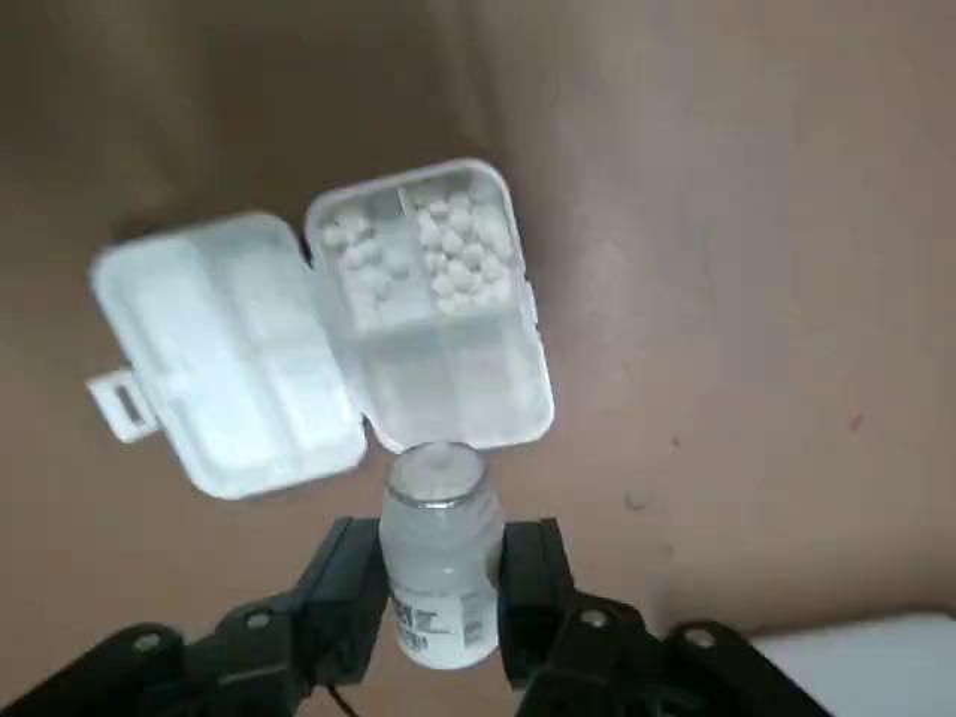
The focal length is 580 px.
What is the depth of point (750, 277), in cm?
22.7
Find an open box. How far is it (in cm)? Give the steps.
Position in the image: (448, 344)
Opposite edges: (290, 229), (337, 472)
Span in pixels = √((337 - 290)² + (472 - 229)²) = 248 px
True span ≈ 10.2 cm
Distance = focal length × true span / span in pixels = 580 × 10.2 / 248 = 23.9 cm
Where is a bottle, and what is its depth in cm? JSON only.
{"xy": [433, 526], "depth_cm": 12.1}
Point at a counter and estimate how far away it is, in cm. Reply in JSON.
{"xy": [717, 226], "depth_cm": 21.9}
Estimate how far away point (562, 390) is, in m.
0.25
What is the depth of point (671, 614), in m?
0.30
